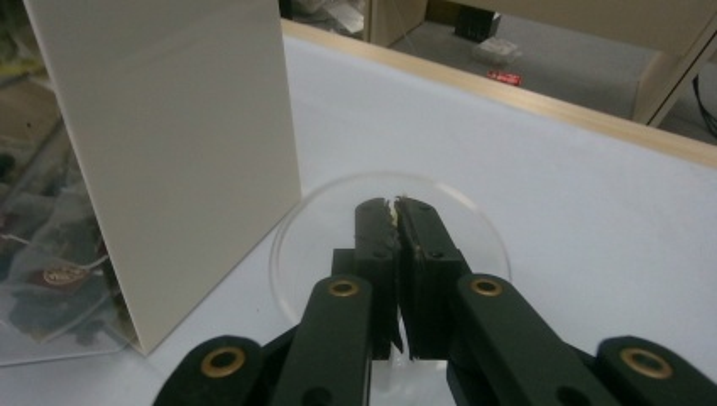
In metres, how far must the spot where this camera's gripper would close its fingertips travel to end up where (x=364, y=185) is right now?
0.146

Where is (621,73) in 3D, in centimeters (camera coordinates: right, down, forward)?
(121.7, -59.6, 168.3)

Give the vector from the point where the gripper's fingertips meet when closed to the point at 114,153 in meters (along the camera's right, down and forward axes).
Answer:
(-0.089, -0.023, 0.008)

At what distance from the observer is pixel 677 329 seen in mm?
195

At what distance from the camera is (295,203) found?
24.0 centimetres

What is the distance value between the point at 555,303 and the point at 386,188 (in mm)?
123

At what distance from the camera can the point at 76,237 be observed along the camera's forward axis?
0.452ft

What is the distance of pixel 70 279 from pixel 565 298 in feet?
0.785

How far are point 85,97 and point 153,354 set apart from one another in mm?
128

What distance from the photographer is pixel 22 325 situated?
0.138 metres

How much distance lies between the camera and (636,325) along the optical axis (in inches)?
7.70

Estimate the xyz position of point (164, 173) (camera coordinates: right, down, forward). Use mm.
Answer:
(-75, -11, 142)

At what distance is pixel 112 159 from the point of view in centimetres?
12.1

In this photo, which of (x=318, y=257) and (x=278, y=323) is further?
(x=318, y=257)

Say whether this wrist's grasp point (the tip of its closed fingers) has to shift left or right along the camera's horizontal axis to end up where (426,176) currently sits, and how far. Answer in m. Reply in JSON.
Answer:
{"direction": "right", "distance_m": 0.041}

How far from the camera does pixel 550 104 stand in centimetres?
37.1

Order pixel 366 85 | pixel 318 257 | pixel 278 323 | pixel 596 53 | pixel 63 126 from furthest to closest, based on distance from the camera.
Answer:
pixel 596 53
pixel 366 85
pixel 318 257
pixel 278 323
pixel 63 126

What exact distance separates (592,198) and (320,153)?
0.650 ft

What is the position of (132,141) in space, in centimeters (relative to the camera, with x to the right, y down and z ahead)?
(-7.7, -2.1, 12.4)

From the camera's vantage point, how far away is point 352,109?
1.050 feet

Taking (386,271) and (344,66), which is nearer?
(386,271)

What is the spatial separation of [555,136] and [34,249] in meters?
0.338

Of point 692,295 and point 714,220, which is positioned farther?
point 714,220

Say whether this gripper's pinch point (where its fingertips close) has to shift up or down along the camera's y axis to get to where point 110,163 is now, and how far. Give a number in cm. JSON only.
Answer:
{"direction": "up", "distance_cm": 2.0}

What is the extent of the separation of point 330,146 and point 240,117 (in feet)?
0.404

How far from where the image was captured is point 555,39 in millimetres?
1898

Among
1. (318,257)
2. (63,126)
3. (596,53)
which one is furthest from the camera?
(596,53)
